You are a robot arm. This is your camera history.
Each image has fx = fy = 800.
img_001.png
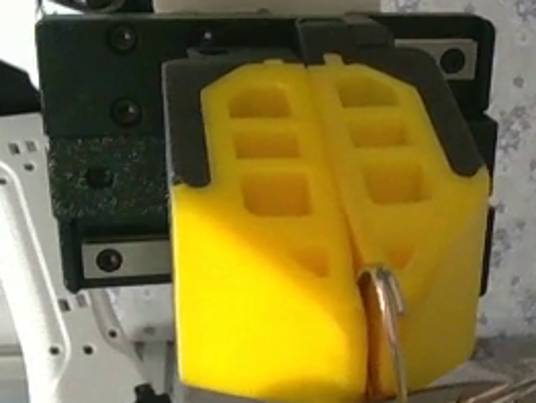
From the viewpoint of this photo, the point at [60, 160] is 17 cm away.
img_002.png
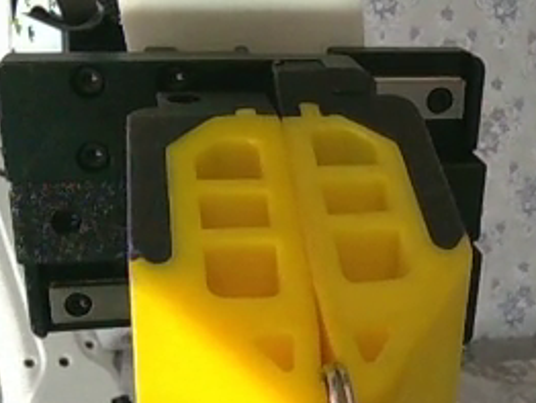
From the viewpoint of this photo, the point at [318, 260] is 11 cm away.
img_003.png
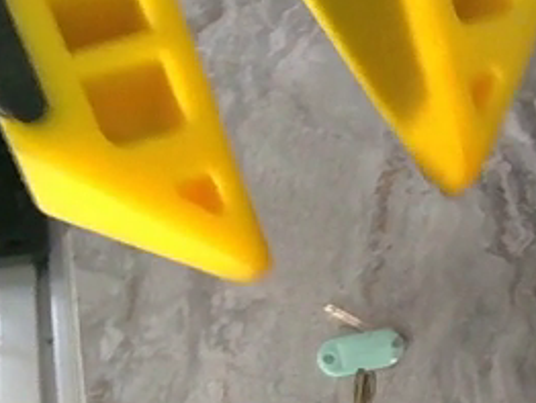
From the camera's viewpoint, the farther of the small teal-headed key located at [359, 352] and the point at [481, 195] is the point at [481, 195].
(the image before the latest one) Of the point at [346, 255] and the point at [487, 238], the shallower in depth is the point at [346, 255].
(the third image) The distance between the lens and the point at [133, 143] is 10 cm.
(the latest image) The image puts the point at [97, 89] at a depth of 10 cm.
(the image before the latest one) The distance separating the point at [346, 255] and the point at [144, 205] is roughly 3 cm.
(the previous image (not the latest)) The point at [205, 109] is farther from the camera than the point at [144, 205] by 2 cm.
